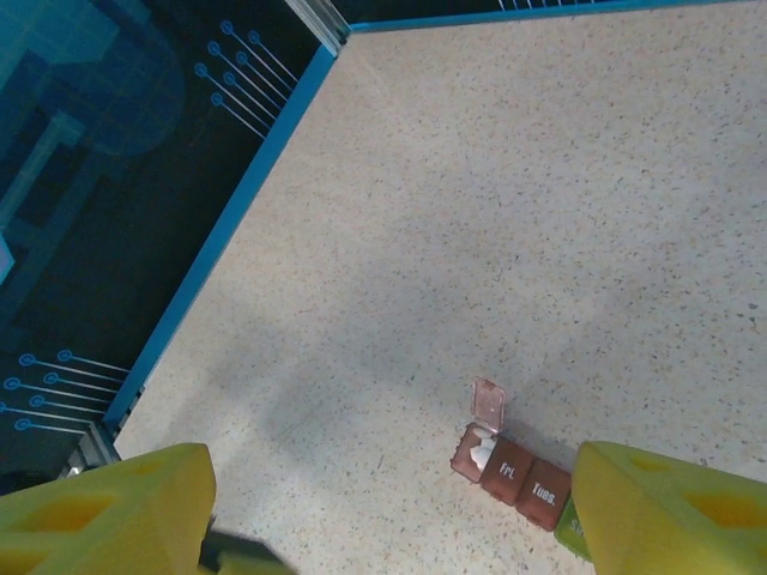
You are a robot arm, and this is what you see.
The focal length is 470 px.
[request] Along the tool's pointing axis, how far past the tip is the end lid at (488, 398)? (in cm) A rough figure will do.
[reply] 20
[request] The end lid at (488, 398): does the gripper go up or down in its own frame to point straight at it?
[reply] down
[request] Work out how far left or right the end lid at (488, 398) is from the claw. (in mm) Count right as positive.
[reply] 71
